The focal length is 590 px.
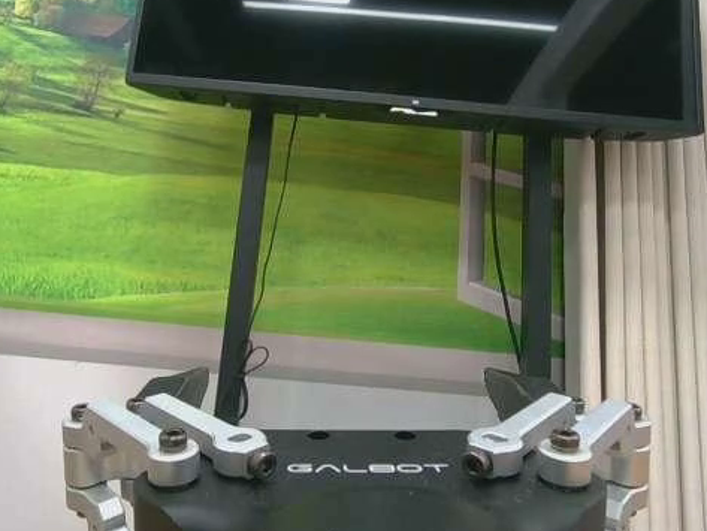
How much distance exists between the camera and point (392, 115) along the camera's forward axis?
99.0 centimetres

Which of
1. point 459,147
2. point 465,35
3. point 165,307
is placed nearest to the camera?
point 465,35

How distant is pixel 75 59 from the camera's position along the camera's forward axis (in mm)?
1166

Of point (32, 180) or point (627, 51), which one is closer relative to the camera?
point (627, 51)

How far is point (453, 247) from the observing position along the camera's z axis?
3.892 feet

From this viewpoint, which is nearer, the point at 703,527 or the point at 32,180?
the point at 703,527

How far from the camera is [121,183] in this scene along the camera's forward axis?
113.2 cm

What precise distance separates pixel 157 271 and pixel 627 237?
2.852 feet

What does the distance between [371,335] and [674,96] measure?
668 millimetres

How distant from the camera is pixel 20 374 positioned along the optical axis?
1.050 meters

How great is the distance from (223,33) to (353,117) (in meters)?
0.260

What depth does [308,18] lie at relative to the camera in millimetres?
969

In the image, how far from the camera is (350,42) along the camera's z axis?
967 millimetres

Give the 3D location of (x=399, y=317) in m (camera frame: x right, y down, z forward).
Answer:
(0.088, 0.101, 1.149)

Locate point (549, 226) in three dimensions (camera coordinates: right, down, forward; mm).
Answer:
(348, -70, 1064)

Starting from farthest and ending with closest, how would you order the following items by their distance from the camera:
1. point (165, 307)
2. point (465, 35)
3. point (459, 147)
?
point (459, 147) → point (165, 307) → point (465, 35)

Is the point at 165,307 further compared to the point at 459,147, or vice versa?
the point at 459,147

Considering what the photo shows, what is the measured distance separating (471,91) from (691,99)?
36.8cm

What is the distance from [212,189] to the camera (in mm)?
1151

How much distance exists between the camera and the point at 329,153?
1.190 m

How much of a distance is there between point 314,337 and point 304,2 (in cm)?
60.3

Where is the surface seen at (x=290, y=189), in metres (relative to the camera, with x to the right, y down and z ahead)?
(-0.127, -0.153, 1.167)

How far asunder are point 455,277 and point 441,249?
6.2cm
